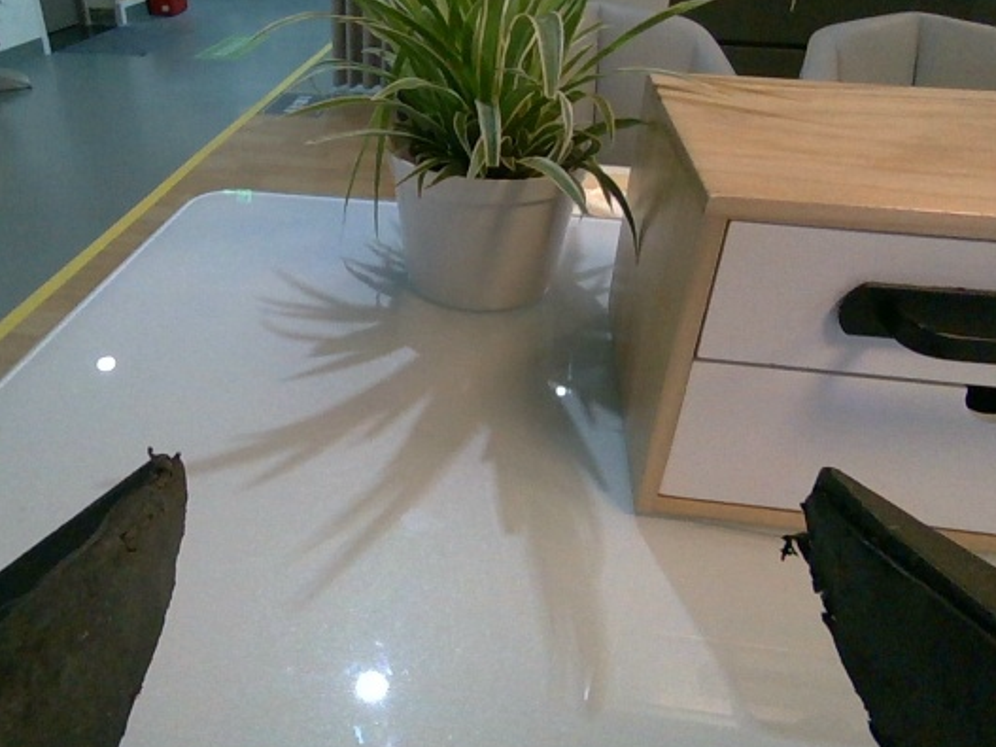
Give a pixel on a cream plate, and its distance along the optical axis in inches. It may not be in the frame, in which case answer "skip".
skip
